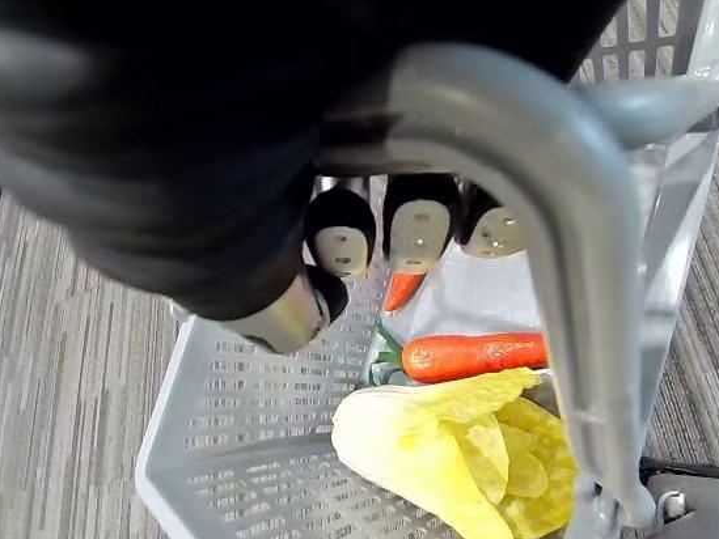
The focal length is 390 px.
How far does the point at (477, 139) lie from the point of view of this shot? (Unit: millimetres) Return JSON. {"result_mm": 54}
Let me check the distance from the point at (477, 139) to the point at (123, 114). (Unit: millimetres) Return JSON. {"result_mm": 43}
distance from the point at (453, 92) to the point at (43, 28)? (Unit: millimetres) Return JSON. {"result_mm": 45}
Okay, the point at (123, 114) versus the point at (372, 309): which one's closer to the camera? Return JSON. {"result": "point at (123, 114)"}
